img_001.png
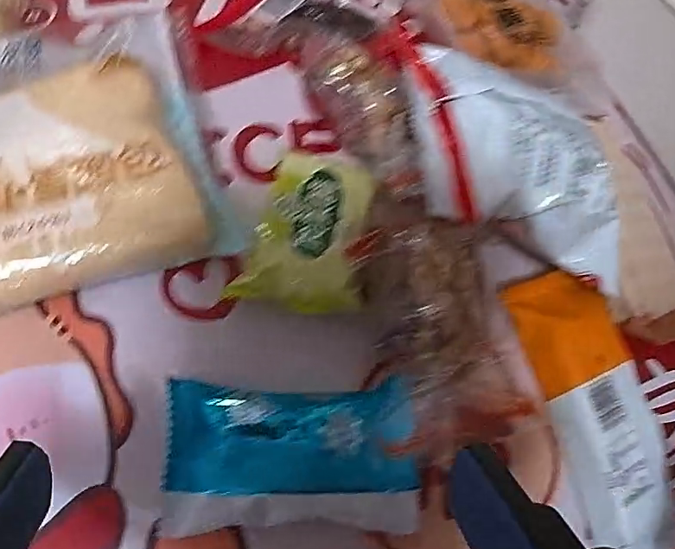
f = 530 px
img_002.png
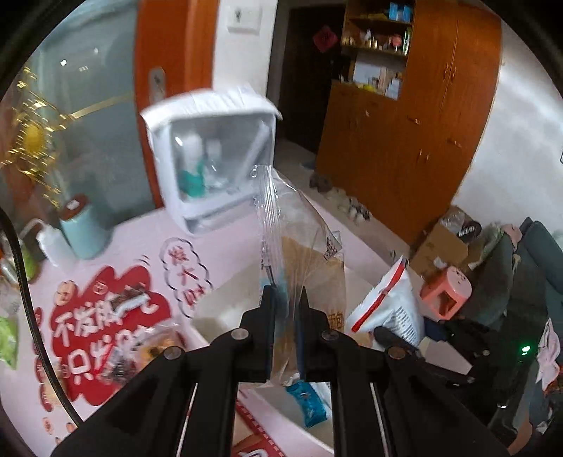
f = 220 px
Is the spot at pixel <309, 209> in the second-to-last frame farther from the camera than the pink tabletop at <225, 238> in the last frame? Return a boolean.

False

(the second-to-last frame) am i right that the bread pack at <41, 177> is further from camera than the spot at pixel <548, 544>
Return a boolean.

True

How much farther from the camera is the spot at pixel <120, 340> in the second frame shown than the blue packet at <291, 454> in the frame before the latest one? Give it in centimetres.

13.2 cm.

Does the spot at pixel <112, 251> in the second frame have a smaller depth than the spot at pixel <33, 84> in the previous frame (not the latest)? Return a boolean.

False

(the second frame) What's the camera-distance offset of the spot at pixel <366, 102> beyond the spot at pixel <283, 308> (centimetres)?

~132.2 cm.

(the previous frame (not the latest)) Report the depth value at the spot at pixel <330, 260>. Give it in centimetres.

~18.2 cm.

